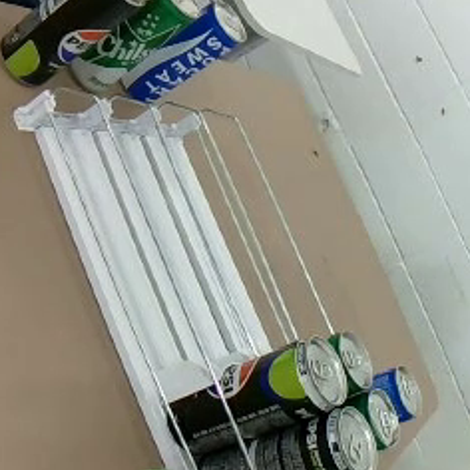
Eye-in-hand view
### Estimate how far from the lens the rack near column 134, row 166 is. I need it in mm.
671 mm.

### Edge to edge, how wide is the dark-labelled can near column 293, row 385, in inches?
2.1 in.

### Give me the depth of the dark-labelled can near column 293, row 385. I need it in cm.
49.2 cm.

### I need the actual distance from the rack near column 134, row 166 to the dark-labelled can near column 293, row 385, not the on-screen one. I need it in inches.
11.4 in.

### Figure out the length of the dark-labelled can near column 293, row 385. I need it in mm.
136 mm.

